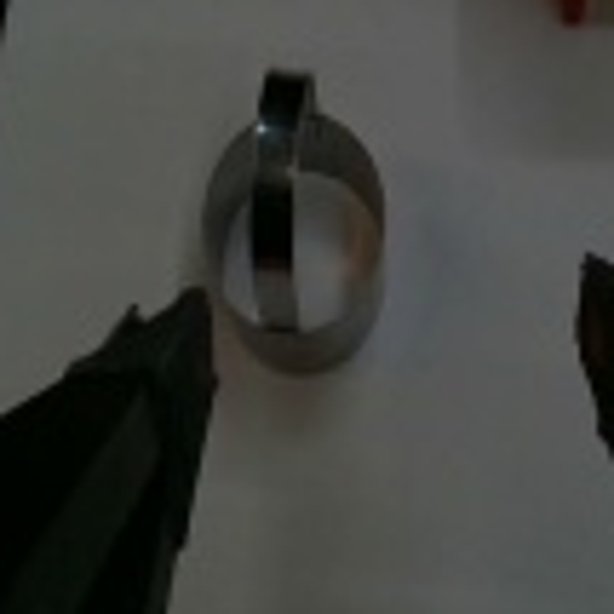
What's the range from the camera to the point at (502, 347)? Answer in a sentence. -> The z-distance from the camera to the point at (502, 347) is 0.289 m.
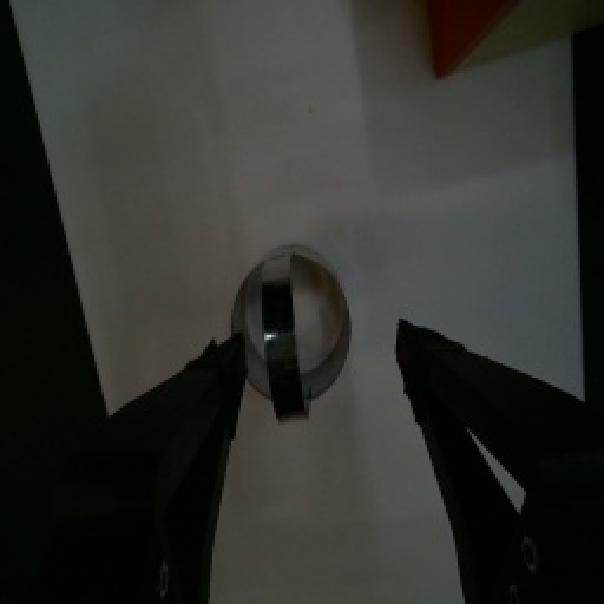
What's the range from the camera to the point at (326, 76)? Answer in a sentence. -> The z-distance from the camera to the point at (326, 76) is 0.190 m.
